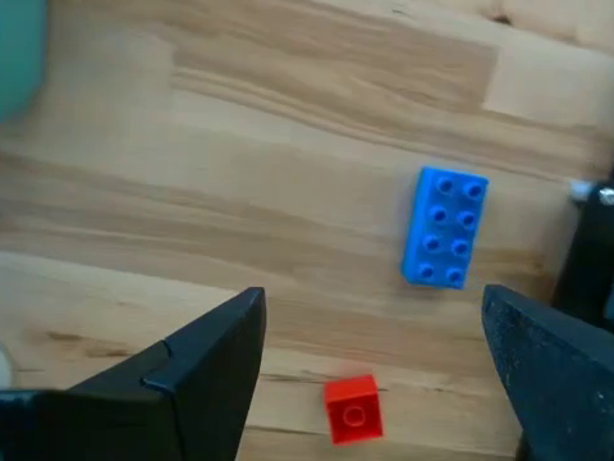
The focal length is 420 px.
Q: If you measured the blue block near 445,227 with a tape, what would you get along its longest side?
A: 0.064 meters
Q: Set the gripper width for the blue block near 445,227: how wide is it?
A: 0.037 meters
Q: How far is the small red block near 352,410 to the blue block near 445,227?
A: 0.121 meters
